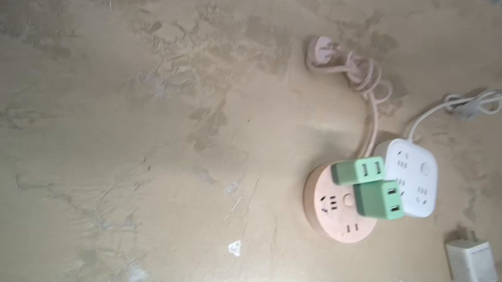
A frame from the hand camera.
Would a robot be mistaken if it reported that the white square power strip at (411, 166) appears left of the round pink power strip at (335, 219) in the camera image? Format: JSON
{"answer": "yes"}
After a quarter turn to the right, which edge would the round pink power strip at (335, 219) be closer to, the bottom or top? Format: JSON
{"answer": "bottom"}
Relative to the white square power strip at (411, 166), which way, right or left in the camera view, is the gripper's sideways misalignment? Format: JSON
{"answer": "left"}
